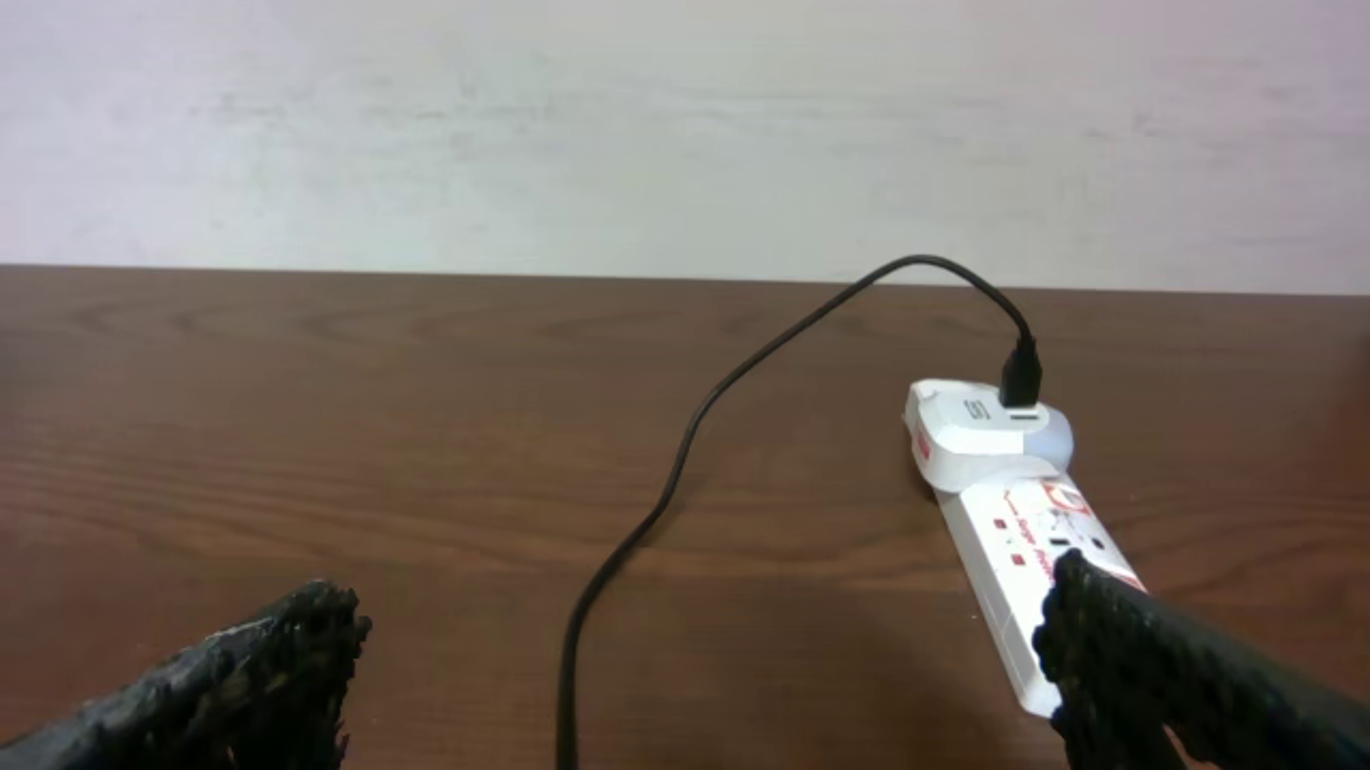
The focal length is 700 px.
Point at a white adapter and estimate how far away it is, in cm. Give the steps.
Position in the image: (992, 450)
Edge pixels: (962, 558), (1086, 504)
Span in the image = √((1086 - 962)² + (558 - 504)²) = 135 px
True span ≈ 6.6 cm
Depth = focal length × true span / span in the image = 700 × 6.6 / 135 = 34.2 cm
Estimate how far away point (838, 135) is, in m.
0.552
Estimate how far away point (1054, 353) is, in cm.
50.7
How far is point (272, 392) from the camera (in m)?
0.458
